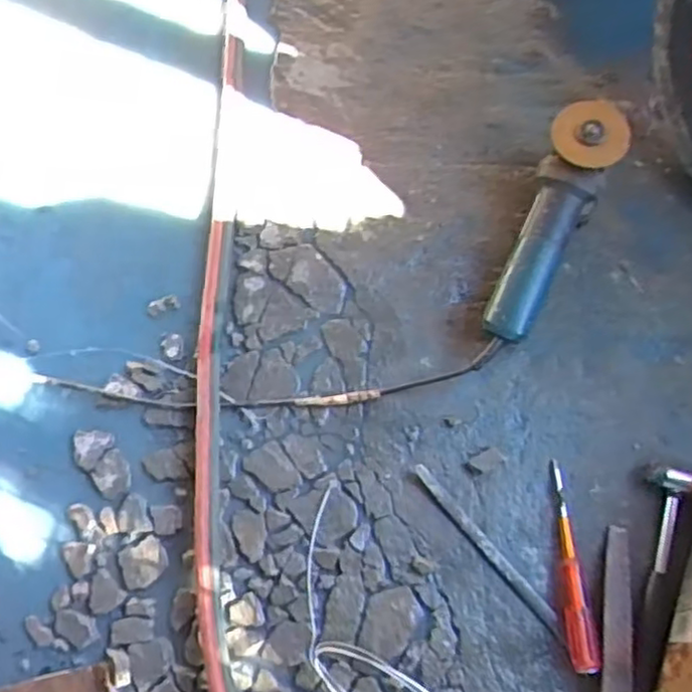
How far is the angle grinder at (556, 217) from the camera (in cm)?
75.9
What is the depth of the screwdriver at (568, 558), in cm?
69.1
